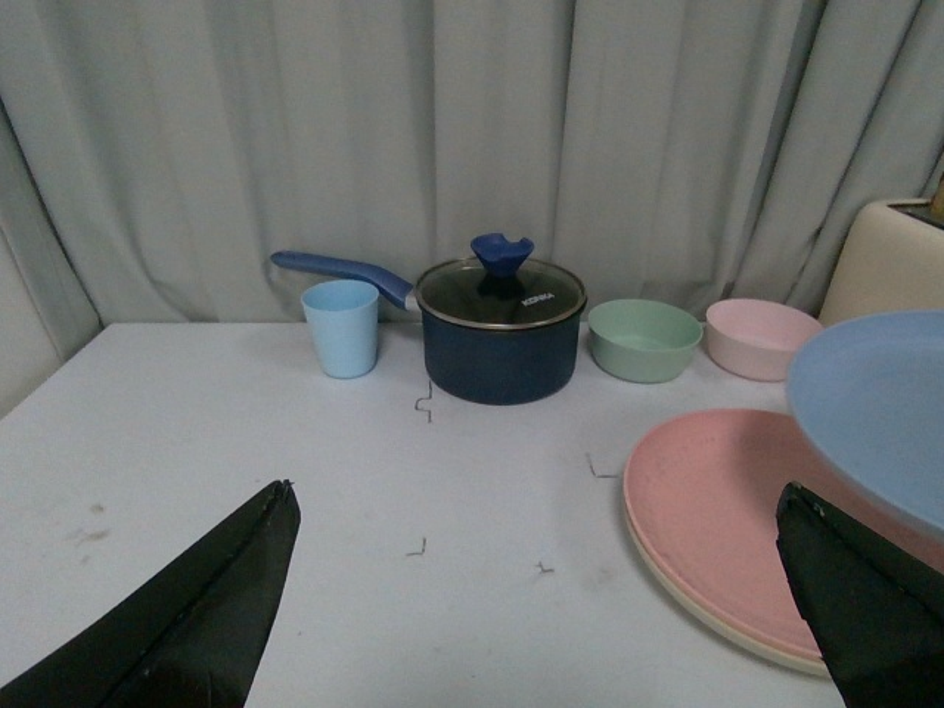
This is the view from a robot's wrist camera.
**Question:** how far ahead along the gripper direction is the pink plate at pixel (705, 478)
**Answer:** Still 27.5 cm.

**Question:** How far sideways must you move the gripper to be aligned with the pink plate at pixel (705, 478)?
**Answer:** It's 17.5 cm right.

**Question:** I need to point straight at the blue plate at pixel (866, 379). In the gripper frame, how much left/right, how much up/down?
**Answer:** You'd move 28.5 cm right and 15.9 cm down.

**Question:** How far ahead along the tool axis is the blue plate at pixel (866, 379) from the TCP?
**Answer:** About 29.1 cm.

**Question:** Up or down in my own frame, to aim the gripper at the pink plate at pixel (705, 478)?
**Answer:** Move down.

